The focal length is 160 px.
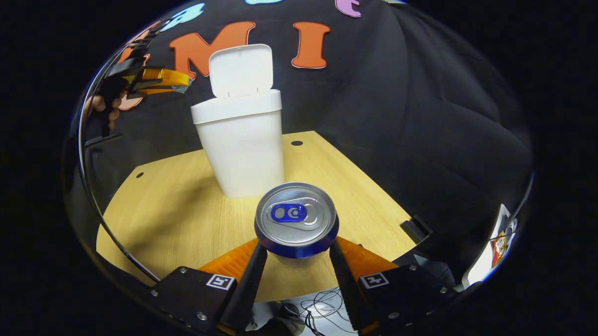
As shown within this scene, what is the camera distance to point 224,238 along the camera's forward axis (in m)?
0.26

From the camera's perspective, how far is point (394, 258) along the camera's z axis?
0.20 metres

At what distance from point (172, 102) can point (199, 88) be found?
143 millimetres

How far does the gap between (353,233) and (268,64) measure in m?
0.50

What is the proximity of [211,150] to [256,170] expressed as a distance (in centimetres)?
11.0

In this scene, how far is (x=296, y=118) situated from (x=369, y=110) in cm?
33.5

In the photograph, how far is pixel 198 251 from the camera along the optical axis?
22.2cm

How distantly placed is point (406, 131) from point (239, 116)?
25.01 inches

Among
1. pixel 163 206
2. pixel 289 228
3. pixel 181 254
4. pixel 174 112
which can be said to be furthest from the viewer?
pixel 174 112

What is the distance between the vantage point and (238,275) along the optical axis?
75 mm

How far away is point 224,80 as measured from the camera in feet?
1.13

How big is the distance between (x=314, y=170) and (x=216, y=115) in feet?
1.03

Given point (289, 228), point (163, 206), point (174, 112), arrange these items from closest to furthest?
point (289, 228)
point (163, 206)
point (174, 112)

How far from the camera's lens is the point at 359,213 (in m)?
0.31

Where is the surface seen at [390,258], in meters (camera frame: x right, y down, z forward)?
(0.166, 0.181, 0.206)

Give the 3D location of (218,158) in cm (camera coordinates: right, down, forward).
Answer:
(-16.7, -2.4, 30.1)

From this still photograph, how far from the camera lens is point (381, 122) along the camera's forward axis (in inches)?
24.22

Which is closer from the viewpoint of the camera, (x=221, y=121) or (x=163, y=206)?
(x=221, y=121)

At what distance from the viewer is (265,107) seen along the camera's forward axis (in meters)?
0.26

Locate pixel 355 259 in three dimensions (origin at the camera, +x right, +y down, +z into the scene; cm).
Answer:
(4.3, 7.6, 9.5)

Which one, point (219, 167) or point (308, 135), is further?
point (308, 135)

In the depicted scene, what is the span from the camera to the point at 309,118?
2.338ft

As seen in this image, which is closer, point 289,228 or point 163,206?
point 289,228
